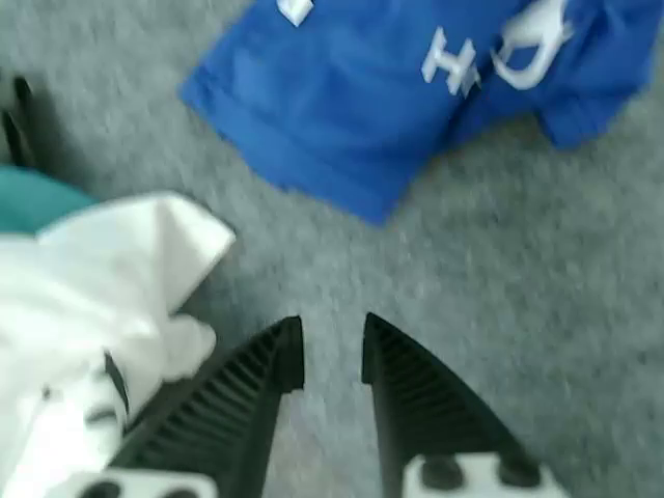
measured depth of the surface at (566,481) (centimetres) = 23.7
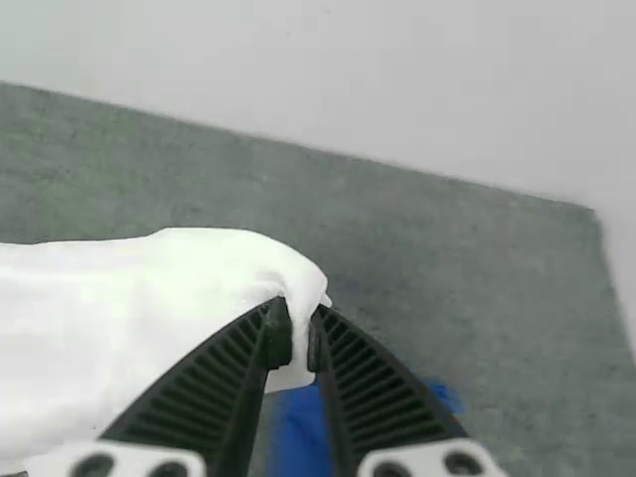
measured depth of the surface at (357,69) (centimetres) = 41.7
